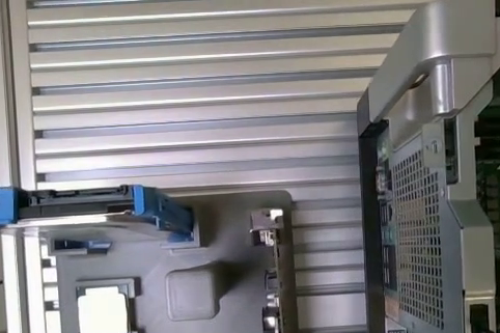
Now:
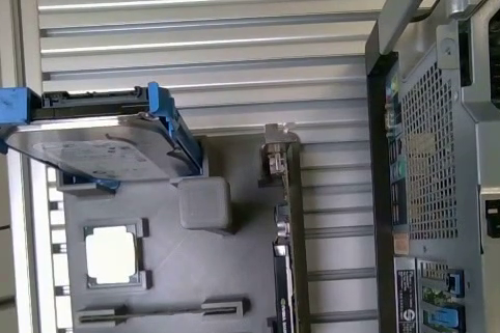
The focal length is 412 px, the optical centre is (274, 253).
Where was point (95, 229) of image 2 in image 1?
[88, 290]
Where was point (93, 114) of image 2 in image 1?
[79, 212]
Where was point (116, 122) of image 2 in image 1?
[102, 219]
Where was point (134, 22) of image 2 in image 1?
[126, 79]
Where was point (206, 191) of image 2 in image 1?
[193, 284]
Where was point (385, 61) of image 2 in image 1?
[376, 127]
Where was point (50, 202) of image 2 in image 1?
[42, 260]
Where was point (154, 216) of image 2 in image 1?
[146, 274]
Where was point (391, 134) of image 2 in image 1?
[382, 197]
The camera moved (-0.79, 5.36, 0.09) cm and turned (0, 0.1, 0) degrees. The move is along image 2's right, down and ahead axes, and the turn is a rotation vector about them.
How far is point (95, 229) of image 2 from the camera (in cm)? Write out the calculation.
In image 1: (88, 290)
Lens distortion: small
With the camera's turn undone = (88, 290) rotated by (0, -0.1, 0) degrees = (87, 290)
Shift in y = 290 - 229 = 61 px
Pixels from centre = 290 - 253 = 37 px
Depth = (focal length × move down - pixels from centre × move ahead) / shift = (412 × 5.36 - 37 × 0.09) / 61 = (2208.32 - 3.33) / 61 = 2204.99 / 61 = 36.1 cm
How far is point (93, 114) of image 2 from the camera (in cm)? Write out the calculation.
In image 1: (79, 212)
Lens distortion: small
With the camera's turn undone = (79, 212) rotated by (0, -0.1, 0) degrees = (78, 212)
Shift in y = 212 - 114 = 98 px
Pixels from centre = 212 - 253 = -41 px
Depth = (focal length × move down - pixels from centre × move ahead) / shift = (412 × 5.36 - (-41) × 0.09) / 98 = (2208.32 - (-3.69)) / 98 = 2212.01 / 98 = 22.6 cm
